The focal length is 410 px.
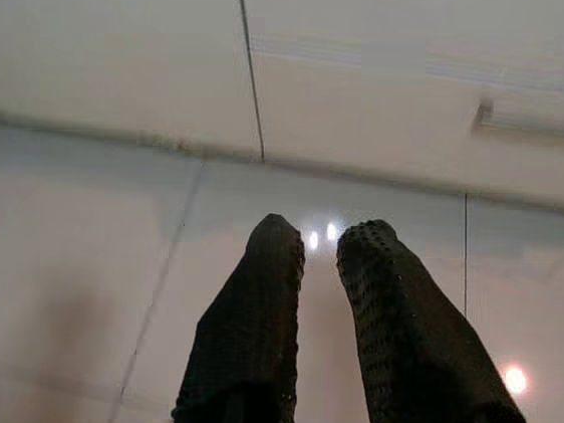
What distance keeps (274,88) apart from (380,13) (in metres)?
0.221

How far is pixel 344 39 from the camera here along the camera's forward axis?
0.537 metres

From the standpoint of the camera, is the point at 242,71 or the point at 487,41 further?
the point at 242,71

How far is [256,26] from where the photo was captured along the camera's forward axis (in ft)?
1.815

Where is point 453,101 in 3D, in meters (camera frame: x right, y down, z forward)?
(0.254, -0.162, 0.582)

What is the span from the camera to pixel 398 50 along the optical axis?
20.80 inches

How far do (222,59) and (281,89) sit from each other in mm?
104

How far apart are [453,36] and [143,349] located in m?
0.720

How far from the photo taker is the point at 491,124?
23.61 inches

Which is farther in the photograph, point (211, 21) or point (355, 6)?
point (211, 21)

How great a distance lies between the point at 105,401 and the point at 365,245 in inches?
31.24

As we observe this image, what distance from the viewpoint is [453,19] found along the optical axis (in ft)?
1.538

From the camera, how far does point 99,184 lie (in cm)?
91.2

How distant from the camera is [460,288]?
0.761 meters

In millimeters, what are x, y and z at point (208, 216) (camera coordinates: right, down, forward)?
(-157, 10, 865)

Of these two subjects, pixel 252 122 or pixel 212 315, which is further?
pixel 252 122

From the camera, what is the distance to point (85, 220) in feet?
2.881

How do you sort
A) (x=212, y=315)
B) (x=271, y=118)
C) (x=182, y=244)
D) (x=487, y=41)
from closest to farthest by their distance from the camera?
(x=212, y=315)
(x=487, y=41)
(x=271, y=118)
(x=182, y=244)

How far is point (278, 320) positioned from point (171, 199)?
0.861 meters

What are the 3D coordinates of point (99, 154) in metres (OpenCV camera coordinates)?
(-0.422, -0.133, 0.943)

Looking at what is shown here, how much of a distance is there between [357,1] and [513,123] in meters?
0.305

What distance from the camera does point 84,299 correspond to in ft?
2.660

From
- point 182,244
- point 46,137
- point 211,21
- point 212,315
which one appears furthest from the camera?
point 46,137
